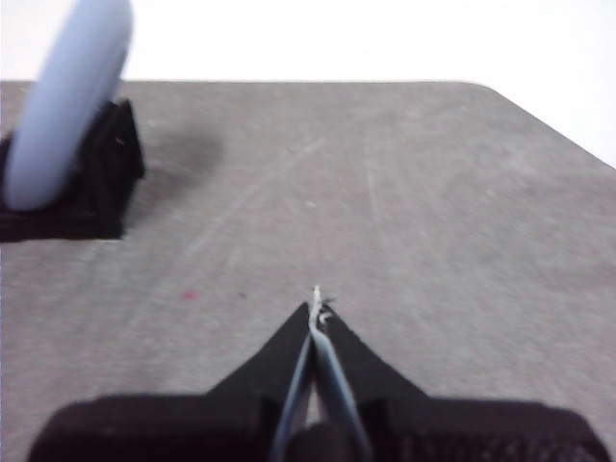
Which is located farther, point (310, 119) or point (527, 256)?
point (310, 119)

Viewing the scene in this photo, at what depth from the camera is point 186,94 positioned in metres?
0.65

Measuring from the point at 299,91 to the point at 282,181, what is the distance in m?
0.30

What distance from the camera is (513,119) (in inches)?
24.75

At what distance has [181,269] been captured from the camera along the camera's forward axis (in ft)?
1.07

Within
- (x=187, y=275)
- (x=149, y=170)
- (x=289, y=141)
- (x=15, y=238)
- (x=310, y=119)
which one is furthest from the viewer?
(x=310, y=119)

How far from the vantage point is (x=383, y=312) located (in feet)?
0.98

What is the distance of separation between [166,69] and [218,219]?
17.42 inches

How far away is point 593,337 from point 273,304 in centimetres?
21.4

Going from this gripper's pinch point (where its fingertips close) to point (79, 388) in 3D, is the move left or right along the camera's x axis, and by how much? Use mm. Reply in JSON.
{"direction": "left", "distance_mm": 129}

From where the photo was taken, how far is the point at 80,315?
28.3cm

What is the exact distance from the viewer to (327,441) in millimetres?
73

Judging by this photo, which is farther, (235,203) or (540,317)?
(235,203)

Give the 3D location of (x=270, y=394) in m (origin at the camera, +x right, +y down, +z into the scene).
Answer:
(-0.008, 0.030, 0.079)

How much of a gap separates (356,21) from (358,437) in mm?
730

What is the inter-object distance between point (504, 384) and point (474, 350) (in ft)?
0.09

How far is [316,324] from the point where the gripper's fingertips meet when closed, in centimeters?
2.1

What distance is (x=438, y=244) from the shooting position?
0.37m

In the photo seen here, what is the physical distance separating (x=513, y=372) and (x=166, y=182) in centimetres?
34.6

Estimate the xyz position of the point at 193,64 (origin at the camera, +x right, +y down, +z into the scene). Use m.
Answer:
(-0.198, -0.269, 0.711)

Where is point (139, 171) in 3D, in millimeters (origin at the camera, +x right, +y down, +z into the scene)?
(-174, -57, 430)

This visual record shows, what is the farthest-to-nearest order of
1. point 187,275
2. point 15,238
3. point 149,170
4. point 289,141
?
1. point 289,141
2. point 149,170
3. point 15,238
4. point 187,275

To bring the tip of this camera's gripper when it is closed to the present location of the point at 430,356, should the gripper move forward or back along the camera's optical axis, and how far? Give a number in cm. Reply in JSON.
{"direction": "forward", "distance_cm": 13.5}

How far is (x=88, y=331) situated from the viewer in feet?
0.89

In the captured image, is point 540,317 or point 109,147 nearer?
point 540,317

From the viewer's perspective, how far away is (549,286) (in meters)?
0.33

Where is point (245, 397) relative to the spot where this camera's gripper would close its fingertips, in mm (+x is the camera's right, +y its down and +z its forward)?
(-9, -4, -76)
